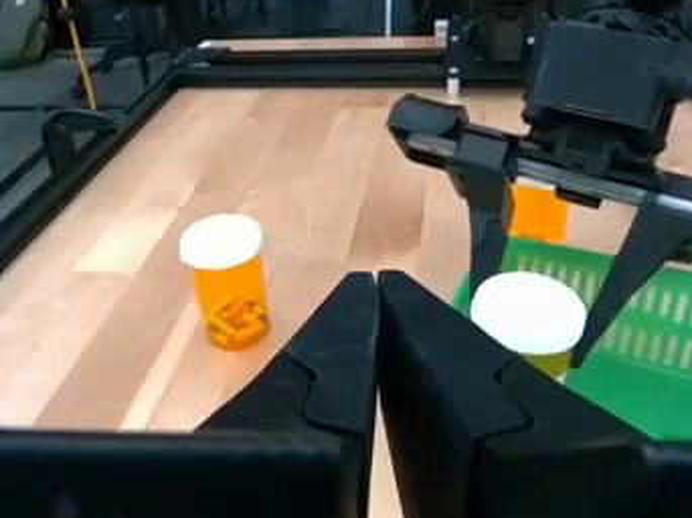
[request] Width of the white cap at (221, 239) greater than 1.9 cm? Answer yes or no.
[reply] yes
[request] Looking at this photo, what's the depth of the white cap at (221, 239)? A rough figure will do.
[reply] ~14 in
